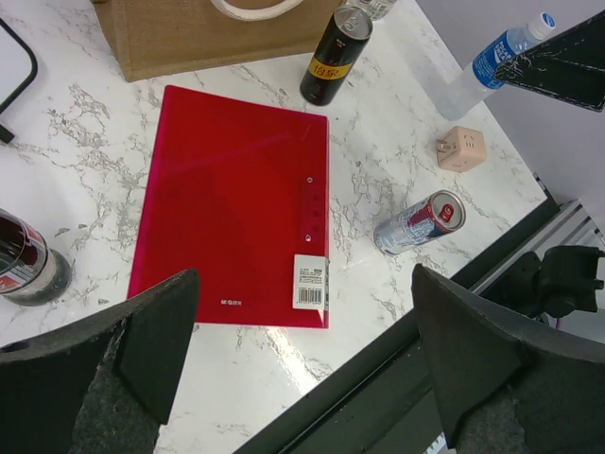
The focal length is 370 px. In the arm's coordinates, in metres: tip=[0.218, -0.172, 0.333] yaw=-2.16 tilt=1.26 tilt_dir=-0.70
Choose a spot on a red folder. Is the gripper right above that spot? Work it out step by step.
Red folder: at (236, 196)
Spot straight below the gripper: (214, 335)
Gap right in the image ≈ 0.014 m
Gap up in the image ≈ 0.179 m
Image right, in the arm's axes = (cos(yaw), sin(yaw)) = (cos(-2.16), sin(-2.16)) = (-0.556, -0.831)
Image up, in the arm's axes = (-sin(yaw), cos(yaw)) = (0.831, -0.556)
Move = gap right × image right + gap up × image up = 0.014 × (-0.556, -0.831) + 0.179 × (0.831, -0.556) = (0.141, -0.111) m
Goal = tip + move = (0.218, -0.172) + (0.141, -0.111) = (0.359, -0.283) m
Length of the move = √(0.141² + (-0.111)²) = 0.179 m
Lined up (within 0.02 m)? 0.179 ≥ 0.02, so no
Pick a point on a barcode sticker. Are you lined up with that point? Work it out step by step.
Barcode sticker: at (309, 295)
Spot straight below the gripper: (214, 335)
Gap right in the image ≈ 0.116 m
Gap up in the image ≈ 0.052 m
Image right, in the arm's axes = (cos(yaw), sin(yaw)) = (cos(-2.16), sin(-2.16)) = (-0.556, -0.831)
Image up, in the arm's axes = (-sin(yaw), cos(yaw)) = (0.831, -0.556)
Move = gap right × image right + gap up × image up = 0.116 × (-0.556, -0.831) + 0.052 × (0.831, -0.556) = (-0.021, -0.125) m
Goal = tip + move = (0.218, -0.172) + (-0.021, -0.125) = (0.197, -0.297) m
Length of the move = √((-0.021)² + (-0.125)²) = 0.127 m
Lined up (within 0.02 m)? 0.127 ≥ 0.02, so no
